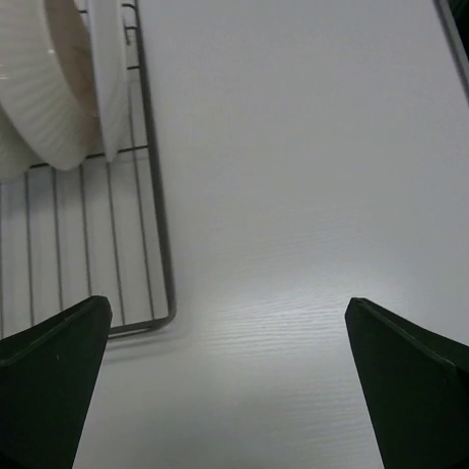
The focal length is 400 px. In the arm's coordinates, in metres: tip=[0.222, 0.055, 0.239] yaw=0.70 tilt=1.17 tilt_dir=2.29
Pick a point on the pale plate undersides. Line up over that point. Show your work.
Pale plate undersides: at (11, 82)
Where the gripper would land: (240, 350)
Gap right in the picture ≈ -0.161 m
Gap up in the picture ≈ 0.180 m
Picture right, in the arm's axes = (cos(yaw), sin(yaw)) = (cos(0.70), sin(0.70)) = (0.765, 0.644)
Picture up, in the arm's axes = (-sin(yaw), cos(yaw)) = (-0.644, 0.765)
Move = gap right · picture right + gap up · picture up = -0.161 · (0.765, 0.644) + 0.180 · (-0.644, 0.765) = (-0.239, 0.034) m
New position = tip + move = (0.222, 0.055) + (-0.239, 0.034) = (-0.017, 0.089) m
Length of the move = √((-0.239)² + 0.034²) = 0.241 m
Lined up already (within 0.02 m)? 0.241 ≥ 0.02, so no
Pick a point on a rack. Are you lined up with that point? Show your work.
Rack: at (161, 233)
Where the gripper would land: (240, 350)
Gap right in the picture ≈ -0.082 m
Gap up in the picture ≈ 0.120 m
Picture right, in the arm's axes = (cos(yaw), sin(yaw)) = (cos(0.70), sin(0.70)) = (0.765, 0.644)
Picture up, in the arm's axes = (-sin(yaw), cos(yaw)) = (-0.644, 0.765)
Move = gap right · picture right + gap up · picture up = -0.082 · (0.765, 0.644) + 0.120 · (-0.644, 0.765) = (-0.140, 0.039) m
New position = tip + move = (0.222, 0.055) + (-0.140, 0.039) = (0.082, 0.094) m
Length of the move = √((-0.140)² + 0.039²) = 0.145 m
Lined up (within 0.02 m)? 0.145 ≥ 0.02, so no
